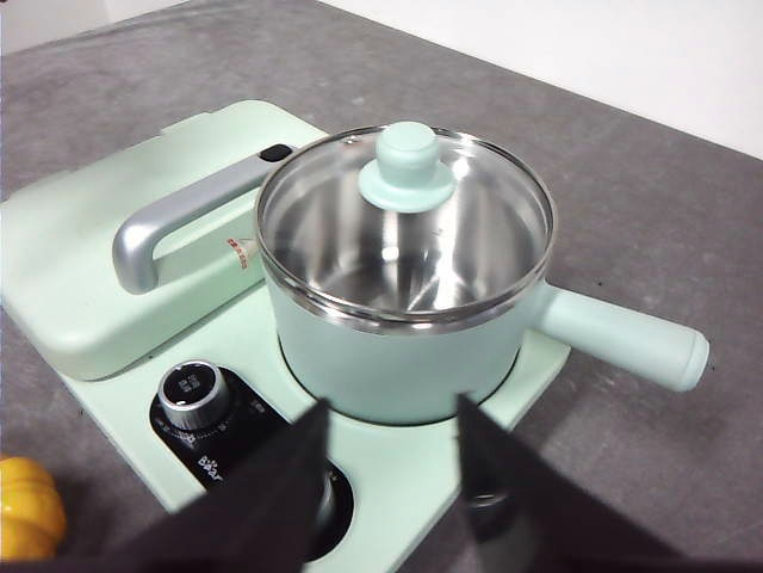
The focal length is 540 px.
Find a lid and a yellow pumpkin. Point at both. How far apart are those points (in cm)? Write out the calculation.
Lid: pixel (385, 202), depth ≈ 26.2 cm
Yellow pumpkin: pixel (32, 524), depth ≈ 26.8 cm
Gap across the image ≈ 23.9 cm
Depth gap = 26.8 - 26.2 = 0.6 cm
Total distance = √(gap across the image² + depth gap²) = √(23.9² + 0.6²) = 23.9 cm
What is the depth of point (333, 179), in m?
0.306
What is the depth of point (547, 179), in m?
0.550
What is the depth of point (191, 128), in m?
0.447
